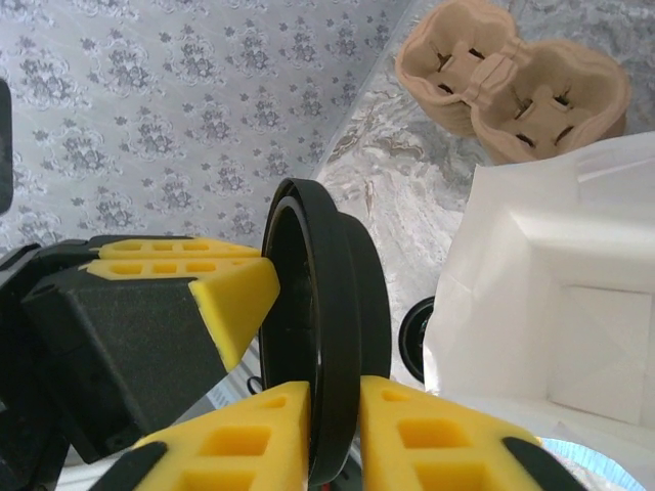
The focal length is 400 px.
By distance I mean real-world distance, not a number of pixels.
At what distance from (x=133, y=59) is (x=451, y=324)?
19.31 inches

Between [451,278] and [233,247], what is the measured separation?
97mm

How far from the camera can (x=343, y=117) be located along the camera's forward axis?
702 millimetres

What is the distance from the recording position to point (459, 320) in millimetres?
176

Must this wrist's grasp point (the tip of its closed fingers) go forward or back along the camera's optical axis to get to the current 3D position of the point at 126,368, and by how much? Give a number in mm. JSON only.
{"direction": "forward", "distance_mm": 29}

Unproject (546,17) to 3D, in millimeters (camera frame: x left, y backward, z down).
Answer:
(-265, -483, -279)

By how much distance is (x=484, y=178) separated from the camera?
0.598 ft

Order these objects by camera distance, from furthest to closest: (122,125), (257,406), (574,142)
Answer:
(122,125), (574,142), (257,406)

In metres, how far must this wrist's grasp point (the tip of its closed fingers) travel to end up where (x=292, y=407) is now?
0.02

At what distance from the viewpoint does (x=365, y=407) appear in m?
0.08

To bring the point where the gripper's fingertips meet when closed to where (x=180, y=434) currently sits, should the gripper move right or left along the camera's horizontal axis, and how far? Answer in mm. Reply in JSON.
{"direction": "left", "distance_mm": 26}

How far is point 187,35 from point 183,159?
160 millimetres

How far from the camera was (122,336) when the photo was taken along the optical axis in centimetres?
11.9

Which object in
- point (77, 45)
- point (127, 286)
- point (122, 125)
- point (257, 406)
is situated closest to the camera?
point (257, 406)

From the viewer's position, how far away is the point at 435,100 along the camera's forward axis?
388mm

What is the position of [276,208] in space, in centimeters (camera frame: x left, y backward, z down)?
(1.7, -13.4, -1.3)

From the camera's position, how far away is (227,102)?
0.57m

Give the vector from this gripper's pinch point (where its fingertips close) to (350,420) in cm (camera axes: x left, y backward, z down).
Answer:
(-0.3, 0.9, 0.1)

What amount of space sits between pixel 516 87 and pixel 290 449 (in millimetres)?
399

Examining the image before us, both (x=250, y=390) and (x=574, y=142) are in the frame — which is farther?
(x=250, y=390)

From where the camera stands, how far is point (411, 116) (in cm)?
56.4

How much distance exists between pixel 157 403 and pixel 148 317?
0.100ft

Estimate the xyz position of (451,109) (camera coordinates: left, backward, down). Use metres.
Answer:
(-0.122, -0.396, -0.135)

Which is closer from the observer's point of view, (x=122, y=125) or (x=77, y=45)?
(x=77, y=45)

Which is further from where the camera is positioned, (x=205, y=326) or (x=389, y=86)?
(x=389, y=86)

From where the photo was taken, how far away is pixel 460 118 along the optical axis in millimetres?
407

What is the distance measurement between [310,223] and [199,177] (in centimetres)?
54.3
